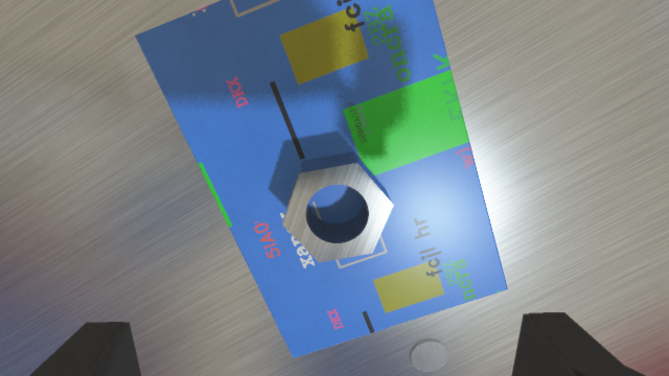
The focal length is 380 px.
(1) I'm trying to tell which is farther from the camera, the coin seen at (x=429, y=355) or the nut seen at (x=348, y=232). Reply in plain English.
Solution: Between the coin seen at (x=429, y=355) and the nut seen at (x=348, y=232), the more distant from the lens is the coin.
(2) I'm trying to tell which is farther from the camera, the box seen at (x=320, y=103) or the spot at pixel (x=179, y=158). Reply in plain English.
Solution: Between the box seen at (x=320, y=103) and the spot at pixel (x=179, y=158), the more distant from the lens is the spot at pixel (x=179, y=158).
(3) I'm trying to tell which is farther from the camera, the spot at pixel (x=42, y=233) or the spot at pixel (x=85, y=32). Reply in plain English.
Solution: Between the spot at pixel (x=42, y=233) and the spot at pixel (x=85, y=32), the more distant from the lens is the spot at pixel (x=42, y=233).
